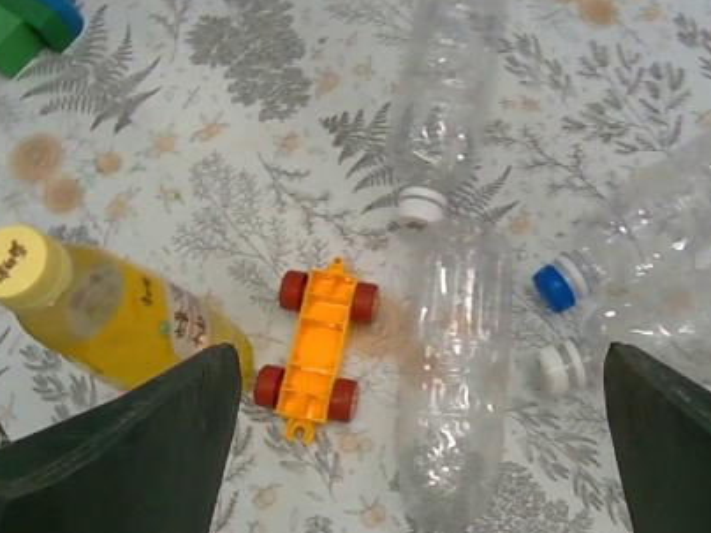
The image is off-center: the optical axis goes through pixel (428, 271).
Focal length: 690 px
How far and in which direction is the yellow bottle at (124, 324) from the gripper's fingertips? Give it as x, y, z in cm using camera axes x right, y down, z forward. (-13.0, 0.4, 14.9)
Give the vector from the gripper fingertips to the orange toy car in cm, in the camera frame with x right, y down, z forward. (-7.5, 5.5, 28.1)
